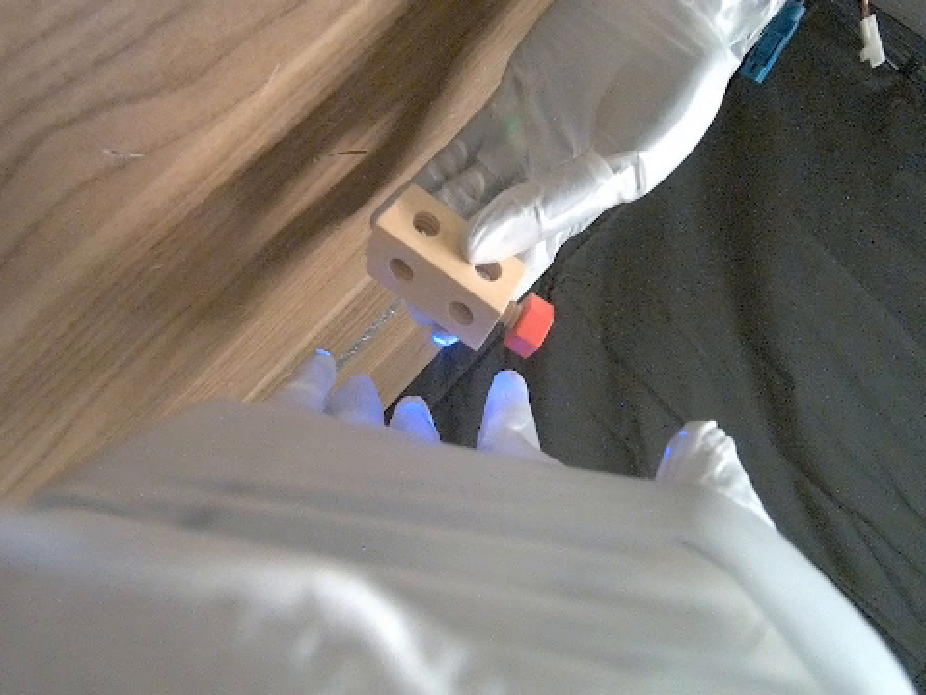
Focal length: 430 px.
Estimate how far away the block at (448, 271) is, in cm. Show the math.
Real size: about 7.0 cm
Opposite edges: (377, 219), (504, 312)
Size in pixels = sqrt((504 - 377)^2 + (312 - 219)^2) = 157 px
Depth = focal length * real size / size in pixels = 430 * 7.0 / 157 = 19.2 cm
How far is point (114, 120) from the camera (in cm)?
14.6
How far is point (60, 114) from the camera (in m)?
0.135
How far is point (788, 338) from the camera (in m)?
0.708
